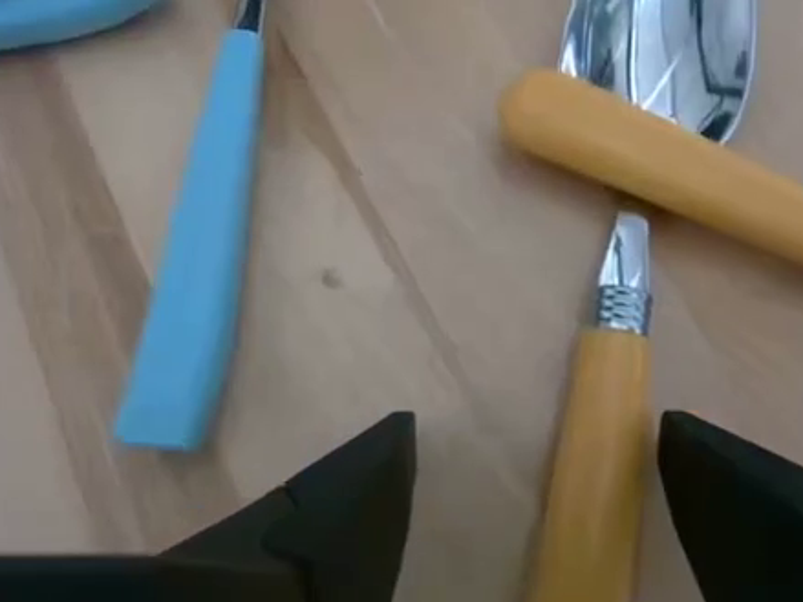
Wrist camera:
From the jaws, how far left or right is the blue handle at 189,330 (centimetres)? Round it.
Roughly 6 cm to the left for the blue handle at 189,330.
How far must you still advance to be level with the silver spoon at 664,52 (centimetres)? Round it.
It's 4 cm.
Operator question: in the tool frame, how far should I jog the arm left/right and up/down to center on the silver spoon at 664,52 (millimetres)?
Aligning the claw with the silver spoon at 664,52 in gripper coordinates takes 28 mm to the right and 67 mm up.
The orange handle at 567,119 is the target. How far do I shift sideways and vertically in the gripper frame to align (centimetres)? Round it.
To line the gripper up with the orange handle at 567,119 in its own frame, it should move 1 cm to the right and 5 cm up.
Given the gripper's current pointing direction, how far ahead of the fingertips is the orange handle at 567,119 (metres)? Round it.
The orange handle at 567,119 is 0.03 m ahead.
